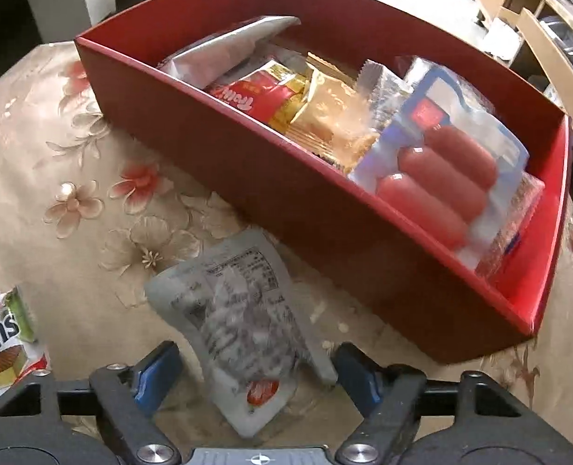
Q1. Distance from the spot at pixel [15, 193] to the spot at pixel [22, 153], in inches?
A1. Straight line: 1.5 in.

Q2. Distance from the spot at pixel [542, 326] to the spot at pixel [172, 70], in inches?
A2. Straight line: 10.8 in.

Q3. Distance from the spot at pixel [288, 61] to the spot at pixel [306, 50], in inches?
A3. Straight line: 1.5 in.

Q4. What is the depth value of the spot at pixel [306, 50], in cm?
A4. The depth is 26.9 cm.

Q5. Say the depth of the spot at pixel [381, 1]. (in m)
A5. About 0.210 m from the camera.

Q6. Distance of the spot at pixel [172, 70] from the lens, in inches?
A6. Looks like 7.3 in.

